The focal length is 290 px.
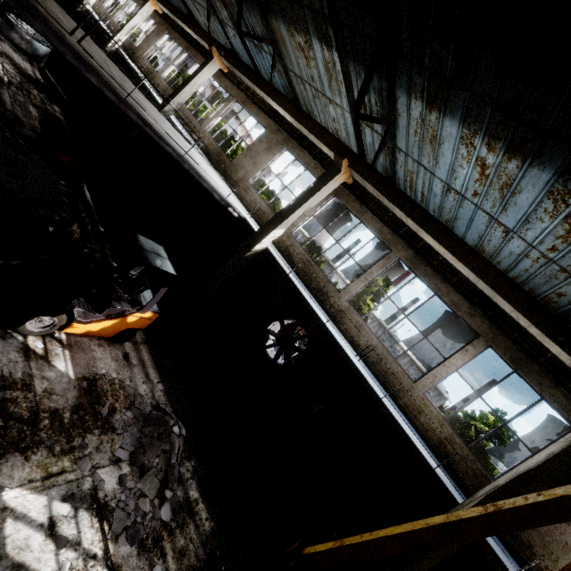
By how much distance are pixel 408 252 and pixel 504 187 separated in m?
4.15

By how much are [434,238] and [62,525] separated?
9162 mm

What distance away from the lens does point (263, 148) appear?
15.1 m

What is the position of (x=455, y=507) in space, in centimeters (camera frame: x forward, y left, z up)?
(627, -373, -487)

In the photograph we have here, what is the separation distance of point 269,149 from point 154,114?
6.86 meters

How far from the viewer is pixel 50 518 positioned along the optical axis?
12.8 feet

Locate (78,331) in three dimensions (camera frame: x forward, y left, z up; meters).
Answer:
(6.00, 4.34, -0.96)

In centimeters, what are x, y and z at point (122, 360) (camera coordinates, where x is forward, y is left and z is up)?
(680, 388, -180)

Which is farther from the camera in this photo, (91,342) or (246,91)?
(246,91)

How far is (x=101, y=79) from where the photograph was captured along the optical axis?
5.79m

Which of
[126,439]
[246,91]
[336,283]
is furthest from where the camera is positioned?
[336,283]

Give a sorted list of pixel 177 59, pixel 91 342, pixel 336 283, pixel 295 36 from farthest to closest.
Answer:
1. pixel 336 283
2. pixel 177 59
3. pixel 295 36
4. pixel 91 342

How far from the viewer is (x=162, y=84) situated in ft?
67.6

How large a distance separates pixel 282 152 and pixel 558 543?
16.9 m

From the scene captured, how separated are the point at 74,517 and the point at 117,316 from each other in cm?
357

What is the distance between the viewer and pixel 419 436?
9.02 metres

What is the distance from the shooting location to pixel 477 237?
921 cm

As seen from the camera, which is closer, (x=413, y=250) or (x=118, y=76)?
(x=118, y=76)

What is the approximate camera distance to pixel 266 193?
33875 mm

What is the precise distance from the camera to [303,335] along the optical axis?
11.5 metres

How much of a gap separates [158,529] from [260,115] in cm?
1753

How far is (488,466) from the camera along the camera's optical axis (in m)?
20.9
